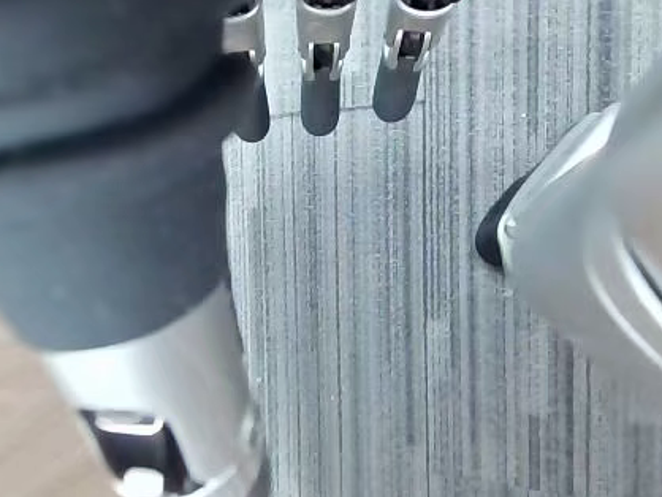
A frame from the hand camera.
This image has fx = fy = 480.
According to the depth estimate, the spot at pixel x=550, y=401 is 0.581 metres from the camera.
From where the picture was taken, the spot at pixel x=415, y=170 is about 0.611 metres away.
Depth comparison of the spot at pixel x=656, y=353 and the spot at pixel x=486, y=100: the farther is the spot at pixel x=486, y=100.
